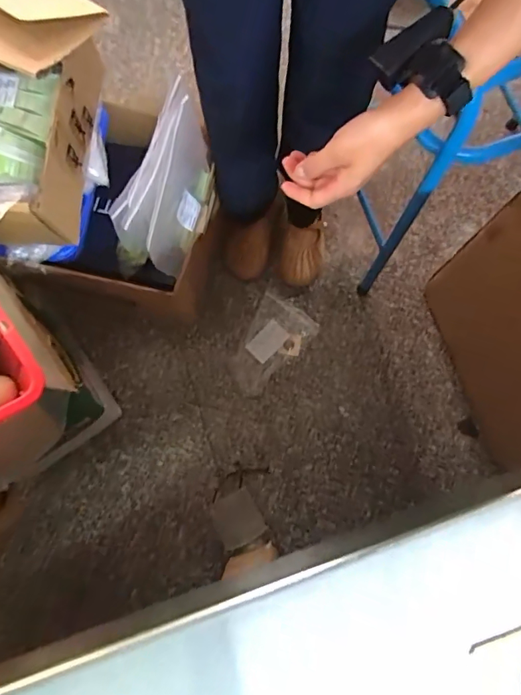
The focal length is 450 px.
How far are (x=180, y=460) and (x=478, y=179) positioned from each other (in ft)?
2.94

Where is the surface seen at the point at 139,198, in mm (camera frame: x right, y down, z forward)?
(-167, -207, 629)

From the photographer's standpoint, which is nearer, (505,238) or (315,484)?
(505,238)

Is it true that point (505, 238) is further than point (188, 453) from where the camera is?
No

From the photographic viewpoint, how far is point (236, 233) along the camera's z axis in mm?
911

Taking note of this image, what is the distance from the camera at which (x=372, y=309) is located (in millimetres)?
945

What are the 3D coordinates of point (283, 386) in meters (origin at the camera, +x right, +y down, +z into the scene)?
(0.047, 0.079, 0.908)

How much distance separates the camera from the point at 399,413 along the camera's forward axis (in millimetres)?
895

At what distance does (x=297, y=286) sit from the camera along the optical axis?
0.93 m

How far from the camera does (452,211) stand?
3.274 feet

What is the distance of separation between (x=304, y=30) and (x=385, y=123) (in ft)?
0.88

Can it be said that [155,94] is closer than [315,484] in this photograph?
No

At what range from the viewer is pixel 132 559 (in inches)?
33.05

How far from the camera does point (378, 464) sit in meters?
0.87

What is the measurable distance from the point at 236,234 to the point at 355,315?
0.974 feet

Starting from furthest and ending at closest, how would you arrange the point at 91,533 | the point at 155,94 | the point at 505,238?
the point at 155,94 → the point at 91,533 → the point at 505,238

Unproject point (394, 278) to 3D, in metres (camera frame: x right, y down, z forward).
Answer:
(0.287, -0.146, 0.953)

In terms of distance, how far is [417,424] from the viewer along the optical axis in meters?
0.89

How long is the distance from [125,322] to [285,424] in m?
0.39

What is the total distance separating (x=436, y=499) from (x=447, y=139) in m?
0.64

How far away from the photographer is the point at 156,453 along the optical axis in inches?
34.54

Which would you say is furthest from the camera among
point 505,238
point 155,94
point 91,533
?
point 155,94
